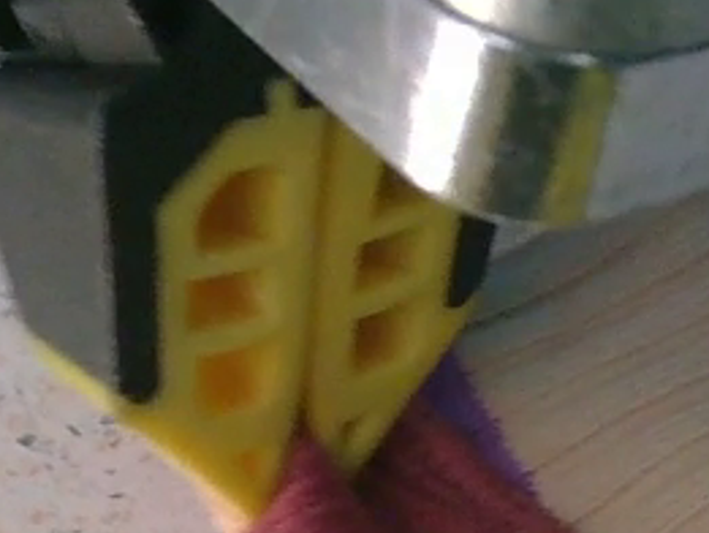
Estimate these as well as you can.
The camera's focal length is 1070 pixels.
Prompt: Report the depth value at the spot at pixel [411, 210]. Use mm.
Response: approx. 131mm

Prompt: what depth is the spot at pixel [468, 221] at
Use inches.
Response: approx. 5.4in

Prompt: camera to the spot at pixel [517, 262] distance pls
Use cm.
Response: approx. 19.6cm

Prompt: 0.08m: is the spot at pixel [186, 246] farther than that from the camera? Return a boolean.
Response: true

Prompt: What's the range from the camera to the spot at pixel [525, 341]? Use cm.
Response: approx. 18.7cm

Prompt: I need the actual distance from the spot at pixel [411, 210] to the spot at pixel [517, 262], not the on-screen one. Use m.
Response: approx. 0.069m

